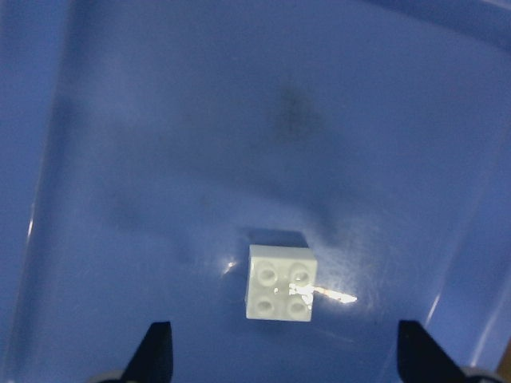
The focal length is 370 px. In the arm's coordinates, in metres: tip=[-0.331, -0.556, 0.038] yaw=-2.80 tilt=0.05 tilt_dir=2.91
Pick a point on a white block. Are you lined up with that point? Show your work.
White block: pixel (281, 271)
Spot straight below the gripper: (280, 298)
Error right in the image ≈ 0.001 m
Error up in the image ≈ 0.014 m
Image right, in the arm's axes = (cos(yaw), sin(yaw)) = (cos(-2.80), sin(-2.80)) = (-0.942, -0.335)
Image up, in the arm's axes = (-sin(yaw), cos(yaw)) = (0.335, -0.942)
Move = error right * image right + error up * image up = 0.001 * (-0.942, -0.335) + 0.014 * (0.335, -0.942) = (0.004, -0.014) m
Goal = tip + move = (-0.331, -0.556) + (0.004, -0.014) = (-0.327, -0.570) m
Distance to move = sqrt(0.004^2 + (-0.014)^2) = 0.015 m
Lined up (within 0.02 m)? 0.015 < 0.02, so yes
